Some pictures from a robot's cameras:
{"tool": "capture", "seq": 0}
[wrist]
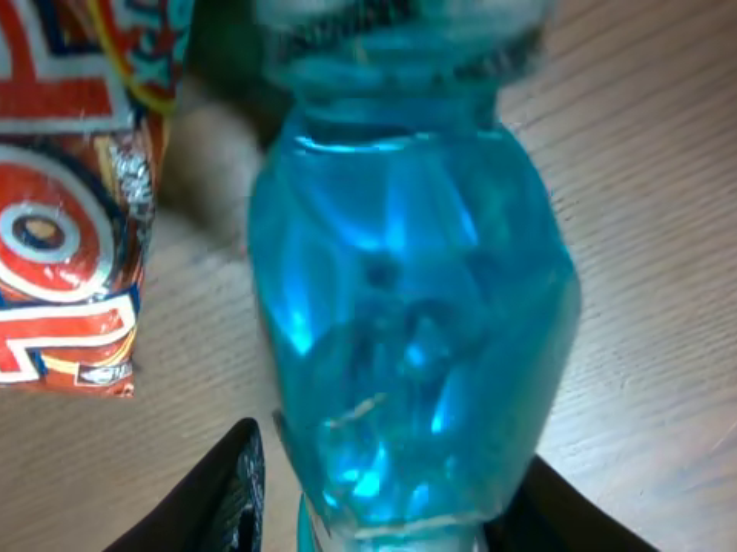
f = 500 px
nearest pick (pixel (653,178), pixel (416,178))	pixel (416,178)
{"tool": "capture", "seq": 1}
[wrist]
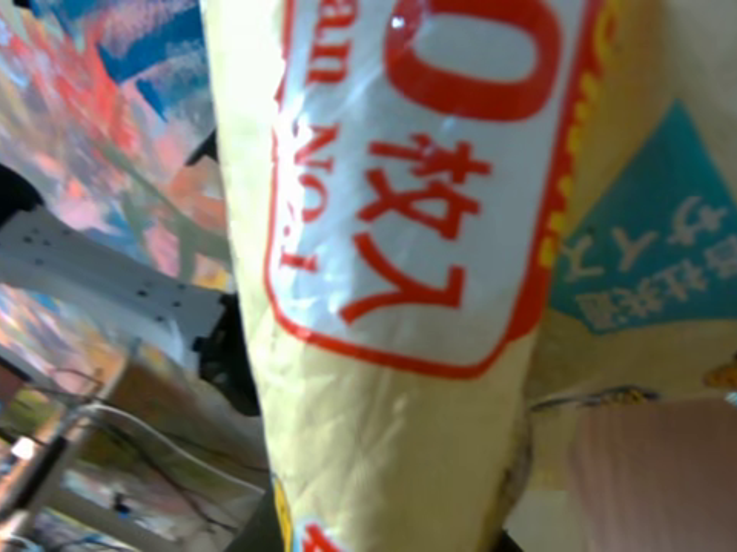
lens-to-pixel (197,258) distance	50.3in
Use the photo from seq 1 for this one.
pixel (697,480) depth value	10.2in
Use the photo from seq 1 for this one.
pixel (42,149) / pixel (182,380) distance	33.1in
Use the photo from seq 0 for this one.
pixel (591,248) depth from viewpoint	5.1in
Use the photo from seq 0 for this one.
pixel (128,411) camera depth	5.5in
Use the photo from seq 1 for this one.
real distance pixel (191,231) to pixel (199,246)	1.9in
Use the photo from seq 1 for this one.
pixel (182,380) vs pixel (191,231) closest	pixel (191,231)
